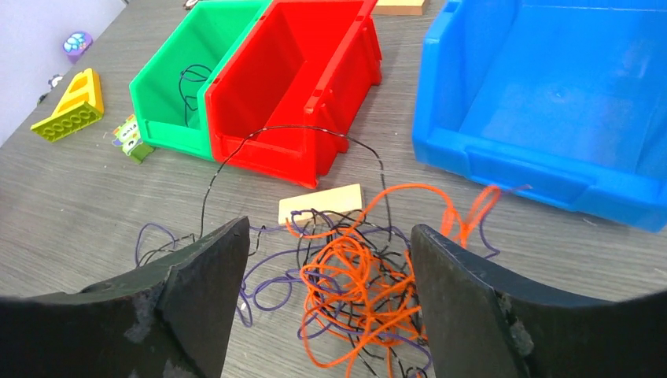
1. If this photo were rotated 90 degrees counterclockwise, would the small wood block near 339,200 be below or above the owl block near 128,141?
Above
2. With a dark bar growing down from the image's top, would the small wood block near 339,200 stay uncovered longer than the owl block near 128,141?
Yes
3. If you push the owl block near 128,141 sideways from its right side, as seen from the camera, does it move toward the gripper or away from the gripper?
Away from the gripper
